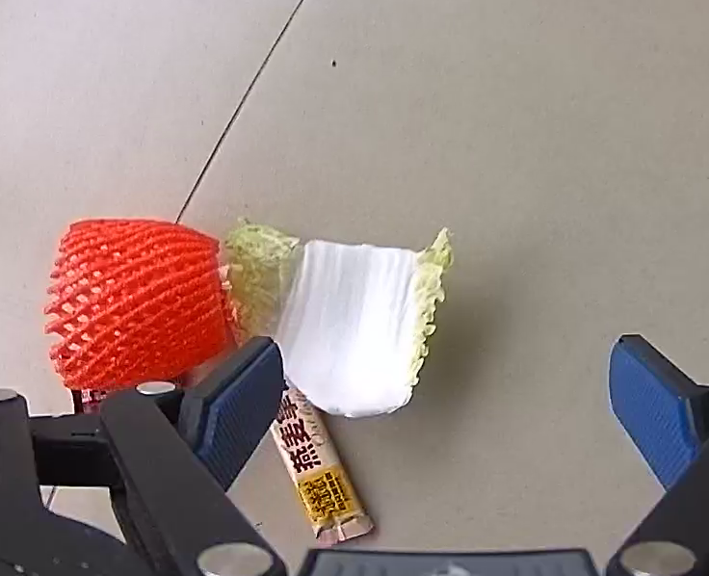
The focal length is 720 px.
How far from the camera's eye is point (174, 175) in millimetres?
430

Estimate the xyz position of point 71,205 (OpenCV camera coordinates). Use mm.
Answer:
(-179, -47, 435)

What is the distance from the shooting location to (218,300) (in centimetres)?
36.3

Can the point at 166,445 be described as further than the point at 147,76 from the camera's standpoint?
No

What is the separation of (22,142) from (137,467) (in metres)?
0.43

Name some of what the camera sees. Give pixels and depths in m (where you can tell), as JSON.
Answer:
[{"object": "yellow snack stick wrapper", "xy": [319, 476], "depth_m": 0.373}, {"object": "orange foam fruit net", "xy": [131, 301]}]

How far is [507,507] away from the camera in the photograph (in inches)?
14.86

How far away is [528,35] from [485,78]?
0.133 feet

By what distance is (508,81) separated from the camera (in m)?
0.42

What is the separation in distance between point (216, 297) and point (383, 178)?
121 millimetres

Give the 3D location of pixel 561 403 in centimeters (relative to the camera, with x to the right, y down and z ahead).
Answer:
(11.0, 6.4, 38.3)

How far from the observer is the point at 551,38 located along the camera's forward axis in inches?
16.41

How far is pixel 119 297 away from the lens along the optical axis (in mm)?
335

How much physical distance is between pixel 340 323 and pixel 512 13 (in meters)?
0.22

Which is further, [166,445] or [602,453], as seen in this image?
[602,453]

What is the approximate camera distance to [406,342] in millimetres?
368

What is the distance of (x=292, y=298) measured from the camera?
382 mm

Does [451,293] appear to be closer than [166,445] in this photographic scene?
No
